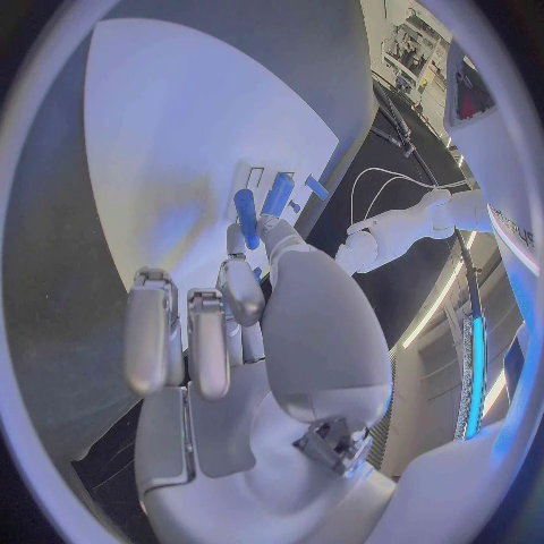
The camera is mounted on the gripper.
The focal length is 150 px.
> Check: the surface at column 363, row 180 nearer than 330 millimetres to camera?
no
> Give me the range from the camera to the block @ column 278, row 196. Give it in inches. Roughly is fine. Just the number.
6
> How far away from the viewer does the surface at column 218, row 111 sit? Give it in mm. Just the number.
75
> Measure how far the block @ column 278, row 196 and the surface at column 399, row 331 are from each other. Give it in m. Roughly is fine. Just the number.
1.28
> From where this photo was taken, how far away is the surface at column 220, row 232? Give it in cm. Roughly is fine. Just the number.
17
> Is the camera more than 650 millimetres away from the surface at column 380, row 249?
no
